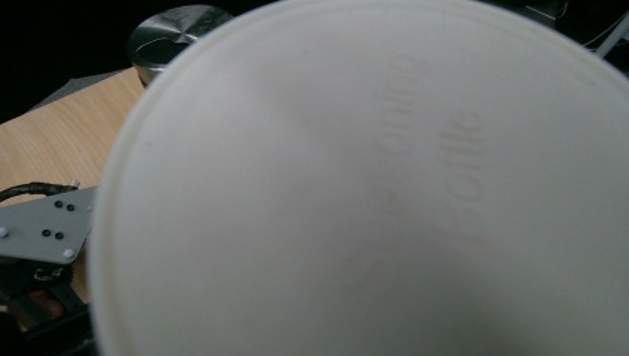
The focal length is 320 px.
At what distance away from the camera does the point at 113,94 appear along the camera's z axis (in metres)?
0.456
